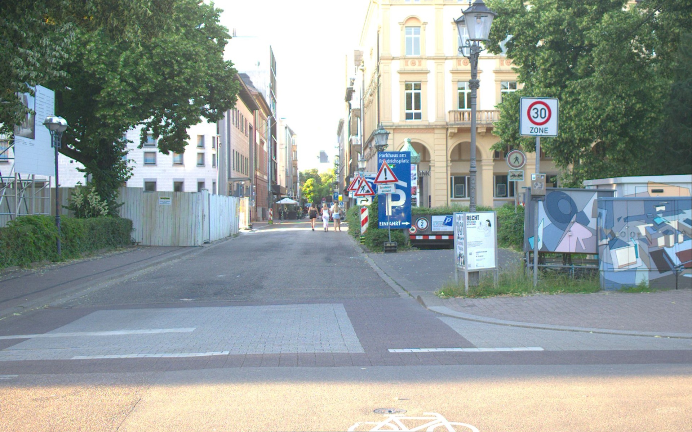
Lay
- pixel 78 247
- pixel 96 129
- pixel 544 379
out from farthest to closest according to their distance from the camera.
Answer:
pixel 96 129 > pixel 78 247 > pixel 544 379

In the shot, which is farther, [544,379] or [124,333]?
[124,333]

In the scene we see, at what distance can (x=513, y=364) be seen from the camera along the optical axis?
410 inches

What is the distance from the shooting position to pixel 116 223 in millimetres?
39815

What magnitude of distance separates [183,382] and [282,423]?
6.59 ft

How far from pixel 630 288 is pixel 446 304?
3.08 m

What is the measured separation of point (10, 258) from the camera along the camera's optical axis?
26858 millimetres

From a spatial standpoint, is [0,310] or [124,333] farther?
[0,310]

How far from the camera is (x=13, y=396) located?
28.9 feet

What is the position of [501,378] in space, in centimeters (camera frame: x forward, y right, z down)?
(960, 123, 129)

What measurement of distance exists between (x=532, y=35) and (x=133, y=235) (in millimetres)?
20012

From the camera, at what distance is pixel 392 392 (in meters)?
8.83

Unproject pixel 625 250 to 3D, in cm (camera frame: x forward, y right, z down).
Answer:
(1850, 422, 58)

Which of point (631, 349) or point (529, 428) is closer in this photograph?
point (529, 428)

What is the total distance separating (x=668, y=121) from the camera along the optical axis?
172 feet

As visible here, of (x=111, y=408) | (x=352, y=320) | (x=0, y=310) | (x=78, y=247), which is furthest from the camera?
(x=78, y=247)

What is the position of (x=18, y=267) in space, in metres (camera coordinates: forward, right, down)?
(27.18, -7.15, 1.22)

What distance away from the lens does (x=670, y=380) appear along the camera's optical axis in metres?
9.44

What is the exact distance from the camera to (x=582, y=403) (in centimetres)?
837

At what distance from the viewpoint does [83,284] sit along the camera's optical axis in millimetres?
22909

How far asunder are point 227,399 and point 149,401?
553 mm

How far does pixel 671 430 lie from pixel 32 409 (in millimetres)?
4150

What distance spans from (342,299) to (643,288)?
448 centimetres
